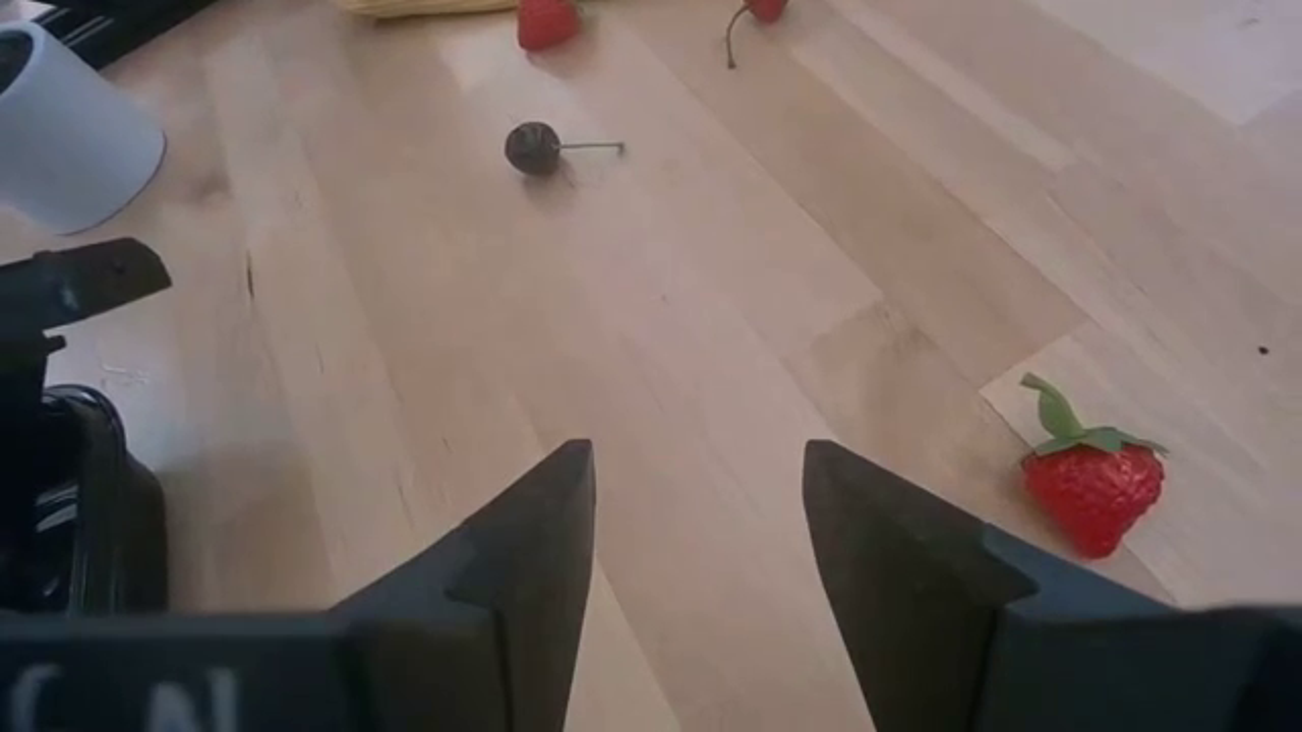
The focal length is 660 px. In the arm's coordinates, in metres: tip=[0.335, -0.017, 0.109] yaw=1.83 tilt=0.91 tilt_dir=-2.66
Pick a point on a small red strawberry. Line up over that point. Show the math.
Small red strawberry: pixel (1091, 470)
Spot straight below the gripper: (787, 603)
Error right in the picture ~ 0.089 m
Error up in the picture ~ 0.026 m
Picture right, in the arm's axes = (cos(yaw), sin(yaw)) = (cos(1.83), sin(1.83)) = (-0.256, 0.967)
Picture up, in the arm's axes = (-sin(yaw), cos(yaw)) = (-0.967, -0.256)
Move = error right * picture right + error up * picture up = 0.089 * (-0.256, 0.967) + 0.026 * (-0.967, -0.256) = (-0.048, 0.079) m
Goal = tip + move = (0.335, -0.017) + (-0.048, 0.079) = (0.287, 0.062) m
Length of the move = sqrt((-0.048)**2 + 0.079**2) = 0.092 m
Lined up before moving (within 0.02 m)? 0.092 >= 0.02, so no
